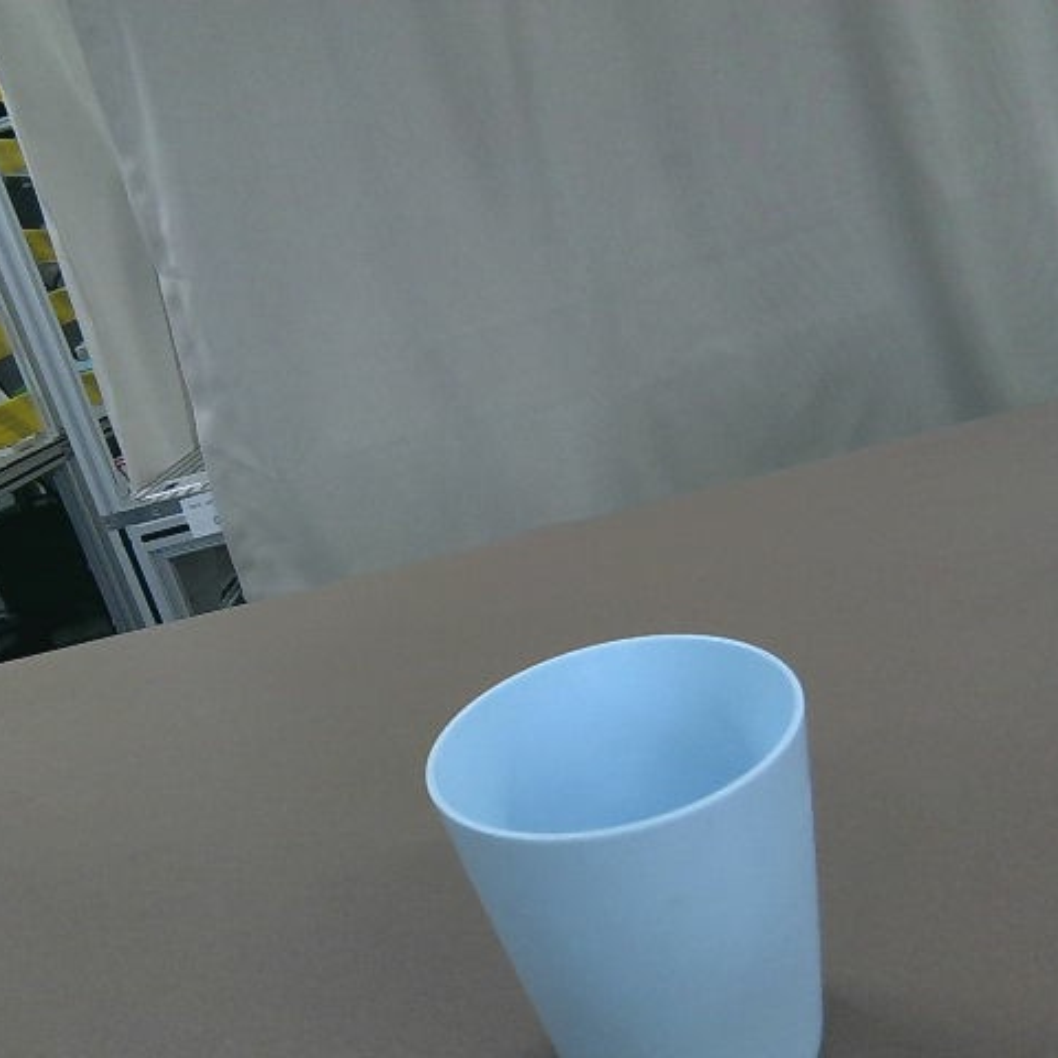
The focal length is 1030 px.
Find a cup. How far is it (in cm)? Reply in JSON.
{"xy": [620, 792], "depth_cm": 25.3}
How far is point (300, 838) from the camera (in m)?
0.362
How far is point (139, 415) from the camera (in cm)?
139.7
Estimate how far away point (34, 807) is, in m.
0.446
